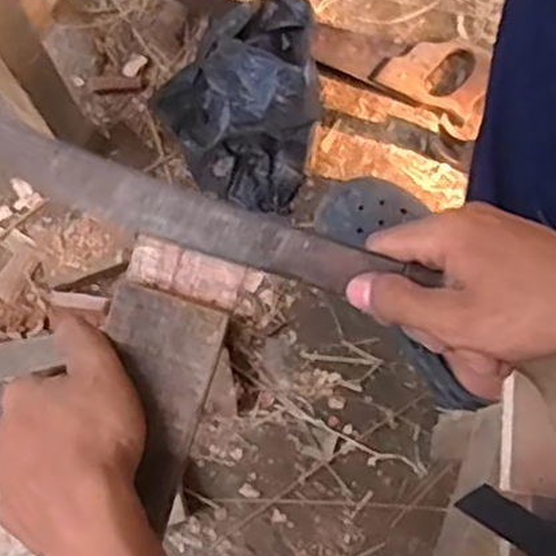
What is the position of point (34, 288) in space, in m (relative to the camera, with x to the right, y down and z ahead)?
(-0.250, 0.010, 0.785)

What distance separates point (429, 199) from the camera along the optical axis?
862mm

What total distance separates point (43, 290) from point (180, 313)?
1.406 feet

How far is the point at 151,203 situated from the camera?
388mm

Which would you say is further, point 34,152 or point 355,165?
point 355,165

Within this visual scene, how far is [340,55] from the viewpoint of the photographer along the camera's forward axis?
869mm

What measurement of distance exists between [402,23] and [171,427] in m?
0.66

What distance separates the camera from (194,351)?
0.40m

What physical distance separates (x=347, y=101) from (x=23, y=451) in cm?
61.6

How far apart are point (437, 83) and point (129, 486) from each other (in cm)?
67.1

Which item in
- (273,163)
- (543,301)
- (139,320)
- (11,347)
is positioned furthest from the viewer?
(273,163)

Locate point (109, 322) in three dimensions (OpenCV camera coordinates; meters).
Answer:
(-0.087, 0.023, 0.398)

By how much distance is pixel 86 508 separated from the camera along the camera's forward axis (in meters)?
0.33

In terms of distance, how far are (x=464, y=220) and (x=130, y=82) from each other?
590mm

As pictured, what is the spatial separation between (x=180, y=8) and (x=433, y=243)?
596 millimetres

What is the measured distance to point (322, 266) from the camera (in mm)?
396

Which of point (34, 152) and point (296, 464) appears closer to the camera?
point (34, 152)

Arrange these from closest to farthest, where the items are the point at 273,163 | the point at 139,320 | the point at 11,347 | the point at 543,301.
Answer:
the point at 543,301
the point at 139,320
the point at 11,347
the point at 273,163

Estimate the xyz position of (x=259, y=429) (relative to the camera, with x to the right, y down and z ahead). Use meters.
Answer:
(-0.018, 0.151, 0.774)

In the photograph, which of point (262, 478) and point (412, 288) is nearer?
point (412, 288)

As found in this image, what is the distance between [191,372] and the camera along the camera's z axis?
40.0 cm

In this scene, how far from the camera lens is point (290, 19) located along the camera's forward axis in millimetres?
788

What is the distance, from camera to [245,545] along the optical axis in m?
0.74
